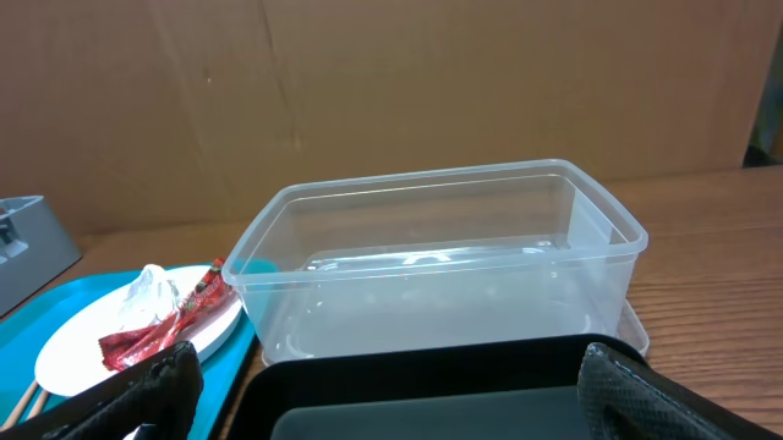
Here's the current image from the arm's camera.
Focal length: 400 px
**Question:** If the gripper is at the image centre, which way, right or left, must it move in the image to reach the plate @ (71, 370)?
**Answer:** left

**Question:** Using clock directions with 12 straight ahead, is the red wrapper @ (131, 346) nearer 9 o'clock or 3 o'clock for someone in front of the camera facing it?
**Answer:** 3 o'clock

